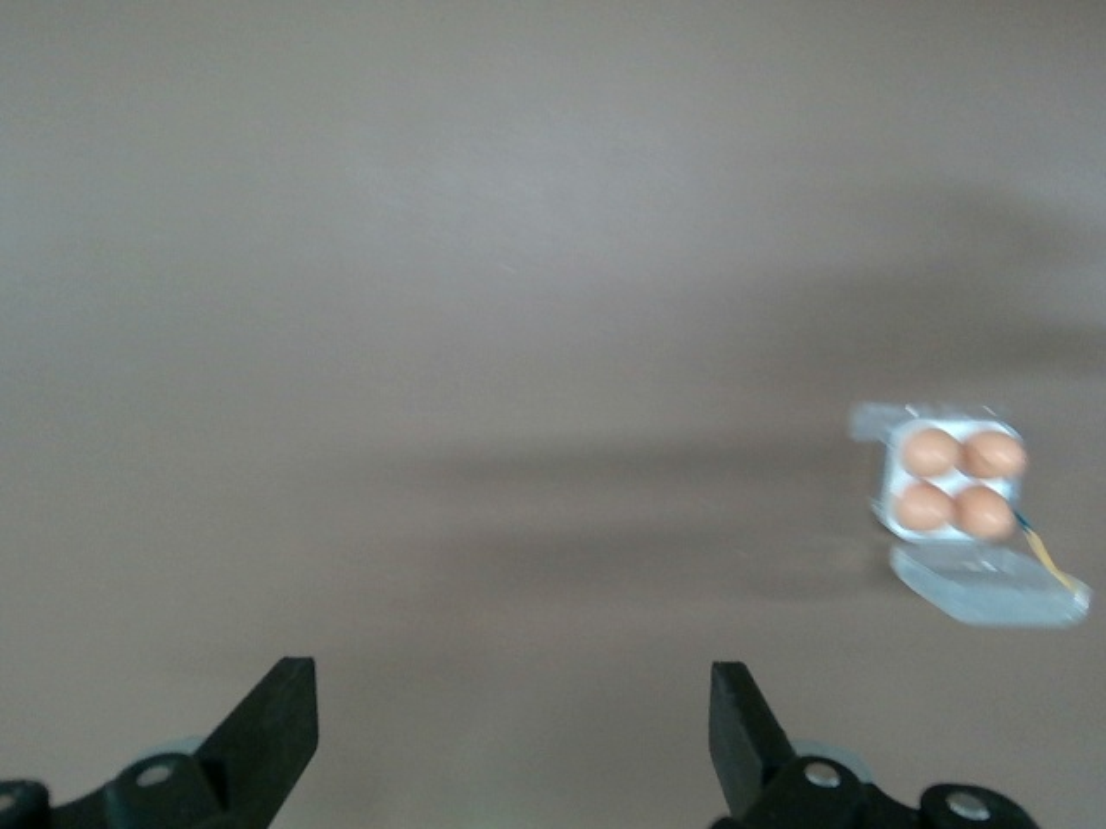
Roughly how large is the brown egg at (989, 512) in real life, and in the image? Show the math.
Actual size ≈ 4.3 cm
Endpoints: (956, 512), (1011, 512)
Apparent size = 1011 - 956 = 55 px
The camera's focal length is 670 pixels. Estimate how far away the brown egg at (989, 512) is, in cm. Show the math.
Depth = focal length * actual size / apparent size = 670 * 4.3 / 55 = 52.4 cm
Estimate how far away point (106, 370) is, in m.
0.535
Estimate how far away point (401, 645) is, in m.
0.589
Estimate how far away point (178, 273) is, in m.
0.521
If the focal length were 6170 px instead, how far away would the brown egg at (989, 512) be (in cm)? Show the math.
Depth = focal length * actual size / apparent size = 6170 * 4.3 / 55 = 482.4 cm
